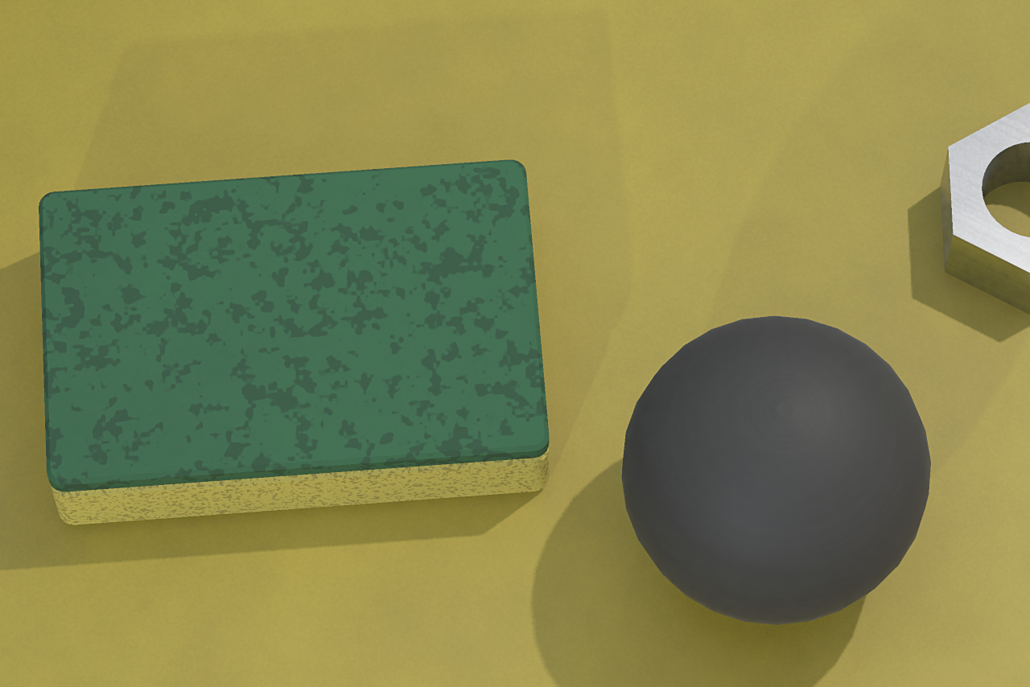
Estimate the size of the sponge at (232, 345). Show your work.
Actual size ≈ 11.0 cm
Edge pixels: (43, 359), (539, 324)
Apparent size = √((539 - 43)² + (359 - 324)²) = 497 px
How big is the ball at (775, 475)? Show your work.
Actual size ≈ 6.6 cm
Edge pixels: (761, 623), (791, 317)
Apparent size = √((791 - 761)² + (623 - 317)²) = 307 px
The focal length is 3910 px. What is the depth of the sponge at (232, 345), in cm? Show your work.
Depth = focal length · actual size / apparent size = 3910 · 11.0 / 497 = 86.5 cm
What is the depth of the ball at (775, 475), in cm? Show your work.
Depth = focal length · actual size / apparent size = 3910 · 6.6 / 307 = 84.1 cm
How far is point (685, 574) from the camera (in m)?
0.832
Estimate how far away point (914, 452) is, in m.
0.830
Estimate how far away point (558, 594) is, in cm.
87.1
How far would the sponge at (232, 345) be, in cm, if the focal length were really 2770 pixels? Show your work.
Depth = focal length · actual size / apparent size = 2770 · 11.0 / 497 = 61.3 cm
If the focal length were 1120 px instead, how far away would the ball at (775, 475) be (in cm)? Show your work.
Depth = focal length · actual size / apparent size = 1120 · 6.6 / 307 = 24.1 cm
